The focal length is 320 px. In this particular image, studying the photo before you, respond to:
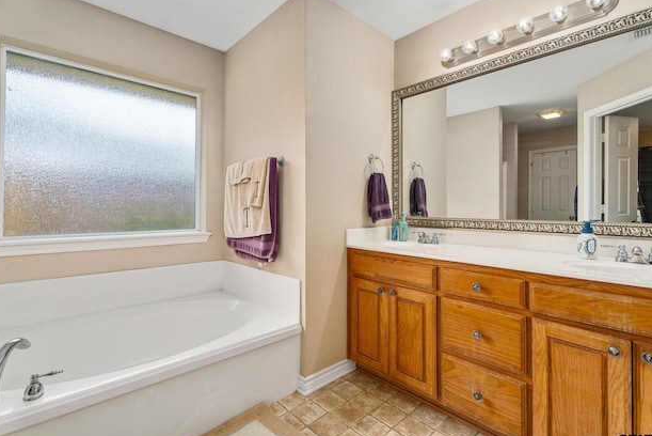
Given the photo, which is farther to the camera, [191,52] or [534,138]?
[191,52]

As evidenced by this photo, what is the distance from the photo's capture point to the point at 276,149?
7.02ft

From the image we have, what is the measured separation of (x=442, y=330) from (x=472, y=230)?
28.4 inches

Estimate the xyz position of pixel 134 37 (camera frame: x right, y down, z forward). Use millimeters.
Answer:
(-1357, -1278, 2271)

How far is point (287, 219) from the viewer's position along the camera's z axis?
2.06 meters

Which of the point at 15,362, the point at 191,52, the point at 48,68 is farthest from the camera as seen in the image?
the point at 191,52

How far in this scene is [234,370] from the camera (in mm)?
1661

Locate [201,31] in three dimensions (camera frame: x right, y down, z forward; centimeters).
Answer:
(-94, -140, 239)

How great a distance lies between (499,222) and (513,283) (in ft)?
2.05

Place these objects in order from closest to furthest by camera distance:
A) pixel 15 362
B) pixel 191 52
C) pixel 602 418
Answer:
pixel 602 418 < pixel 15 362 < pixel 191 52

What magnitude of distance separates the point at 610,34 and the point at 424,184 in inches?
47.9

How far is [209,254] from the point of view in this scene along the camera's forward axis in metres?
2.69

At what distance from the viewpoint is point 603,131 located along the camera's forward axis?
1.59 meters

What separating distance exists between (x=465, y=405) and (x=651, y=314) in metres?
0.89

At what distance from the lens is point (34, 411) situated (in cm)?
114

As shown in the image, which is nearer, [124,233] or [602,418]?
[602,418]

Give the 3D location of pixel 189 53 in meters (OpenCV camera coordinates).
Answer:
(-1.09, -1.30, 2.53)

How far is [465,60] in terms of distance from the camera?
6.65 feet

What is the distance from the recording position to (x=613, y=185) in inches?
61.5

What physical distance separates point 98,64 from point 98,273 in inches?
55.5

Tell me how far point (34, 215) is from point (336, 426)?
7.17 feet

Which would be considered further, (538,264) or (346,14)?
(346,14)

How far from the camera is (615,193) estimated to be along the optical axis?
1.55 m
